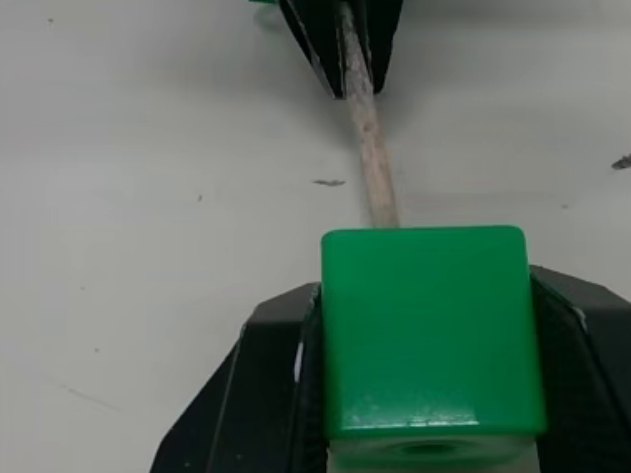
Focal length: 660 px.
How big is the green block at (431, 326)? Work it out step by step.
True span ≈ 3.3 cm
Edges: (429, 229), (436, 464)
Span in pixels = √((436 − 429)² + (464 − 229)²) = 235 px
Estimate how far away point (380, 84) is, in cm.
11.5
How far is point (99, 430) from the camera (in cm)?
9.9
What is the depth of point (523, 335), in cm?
8.2
